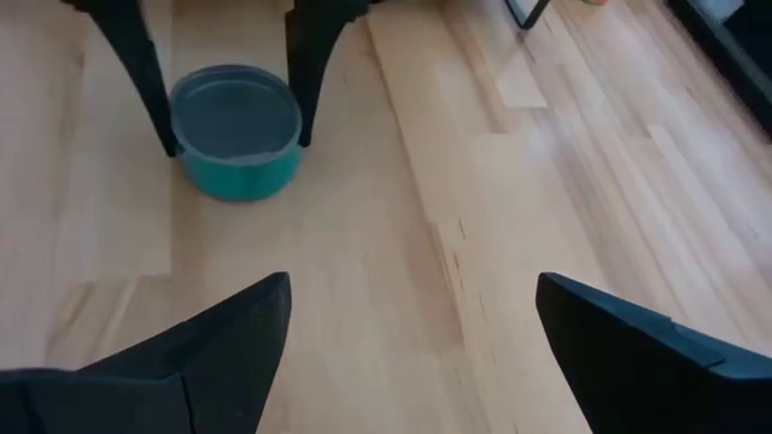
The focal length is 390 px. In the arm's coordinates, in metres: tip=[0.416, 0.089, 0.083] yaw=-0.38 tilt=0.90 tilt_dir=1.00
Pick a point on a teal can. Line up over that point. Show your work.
Teal can: pixel (237, 122)
Where the gripper would land: (359, 352)
Error right in the picture ~ -0.072 m
Error up in the picture ~ 0.105 m
Picture right, in the arm's axes = (cos(yaw), sin(yaw)) = (cos(-0.38), sin(-0.38)) = (0.929, -0.371)
Picture up, in the arm's axes = (-sin(yaw), cos(yaw)) = (0.371, 0.929)
Move = error right * picture right + error up * picture up = -0.072 * (0.929, -0.371) + 0.105 * (0.371, 0.929) = (-0.028, 0.124) m
Target = tip + move = (0.416, 0.089) + (-0.028, 0.124) = (0.388, 0.213) m
Distance to move = sqrt((-0.028)**2 + 0.124**2) = 0.127 m
Already lined up (within 0.02 m)? 0.127 >= 0.02, so no
